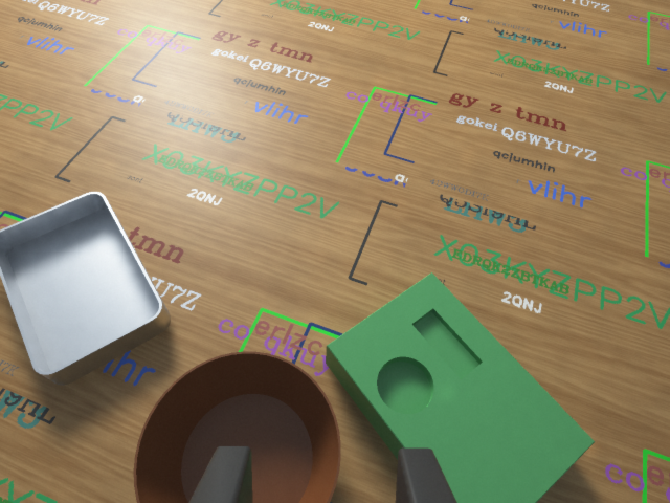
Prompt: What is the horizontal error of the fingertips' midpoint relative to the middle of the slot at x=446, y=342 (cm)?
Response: approx. 12.0 centimeters

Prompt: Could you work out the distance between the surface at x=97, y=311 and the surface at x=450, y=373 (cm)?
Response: approx. 23.6 centimeters

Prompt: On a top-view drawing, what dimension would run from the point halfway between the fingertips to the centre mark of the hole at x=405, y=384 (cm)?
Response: approx. 8.3 centimeters

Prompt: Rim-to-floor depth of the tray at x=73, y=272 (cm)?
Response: approx. 1.9 centimeters

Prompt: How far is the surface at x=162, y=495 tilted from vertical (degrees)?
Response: approx. 24 deg

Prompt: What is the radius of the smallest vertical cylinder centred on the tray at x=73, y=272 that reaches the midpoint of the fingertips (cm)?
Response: approx. 22.0 centimeters

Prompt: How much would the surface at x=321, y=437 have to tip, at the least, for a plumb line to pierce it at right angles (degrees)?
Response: approx. 64 deg

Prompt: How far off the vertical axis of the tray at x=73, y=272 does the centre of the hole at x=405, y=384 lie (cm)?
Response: approx. 22.9 centimeters

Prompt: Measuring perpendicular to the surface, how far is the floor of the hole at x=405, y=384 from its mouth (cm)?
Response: approx. 0.8 centimeters

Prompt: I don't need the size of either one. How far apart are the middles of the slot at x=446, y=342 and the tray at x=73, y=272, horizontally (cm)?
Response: approx. 24.8 centimeters

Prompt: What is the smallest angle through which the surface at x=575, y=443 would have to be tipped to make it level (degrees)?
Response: approx. 0 deg

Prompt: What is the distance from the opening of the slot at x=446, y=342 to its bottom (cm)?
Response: approx. 0.5 centimeters

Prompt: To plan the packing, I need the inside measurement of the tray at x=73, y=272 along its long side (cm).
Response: approx. 11.9 centimeters

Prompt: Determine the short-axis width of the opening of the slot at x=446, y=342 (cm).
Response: approx. 1.8 centimeters

